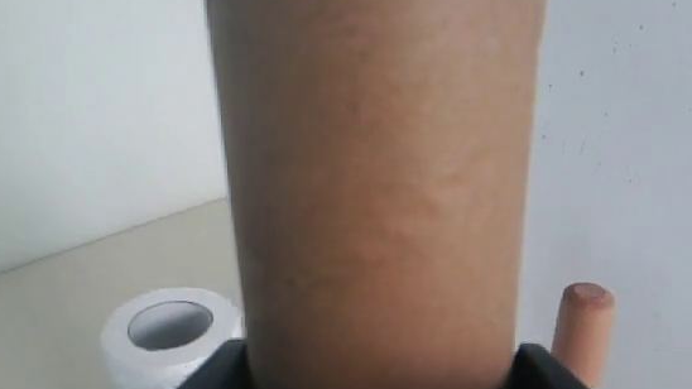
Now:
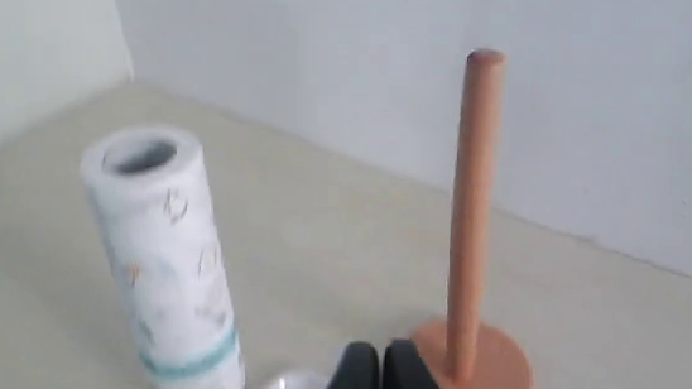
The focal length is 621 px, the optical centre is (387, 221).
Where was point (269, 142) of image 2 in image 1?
hidden
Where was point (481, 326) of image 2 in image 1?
out of view
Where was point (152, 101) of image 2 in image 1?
hidden
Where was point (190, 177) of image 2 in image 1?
hidden
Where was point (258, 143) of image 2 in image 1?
hidden
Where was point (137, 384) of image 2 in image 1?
out of view
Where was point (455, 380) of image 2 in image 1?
out of view
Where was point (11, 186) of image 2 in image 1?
[92, 284]
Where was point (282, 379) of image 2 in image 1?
out of view
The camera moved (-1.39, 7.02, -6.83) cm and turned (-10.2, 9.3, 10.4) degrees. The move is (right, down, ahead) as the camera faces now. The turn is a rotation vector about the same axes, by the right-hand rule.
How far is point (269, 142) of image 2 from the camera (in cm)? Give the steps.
Match in image 1: hidden, so can't triangulate
Estimated depth ~ 92.7 cm
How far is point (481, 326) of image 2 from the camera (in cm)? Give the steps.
Match in image 1: out of view, so can't triangulate
Estimated depth ~ 60.9 cm
